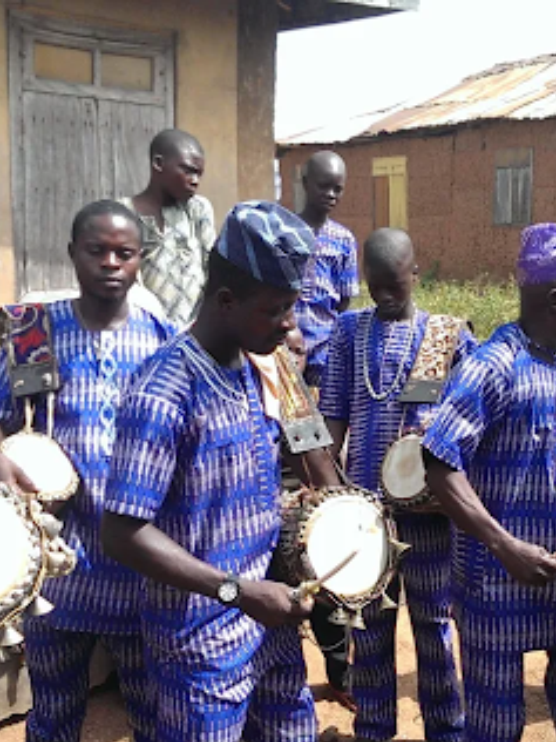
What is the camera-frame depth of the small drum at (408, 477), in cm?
462.9
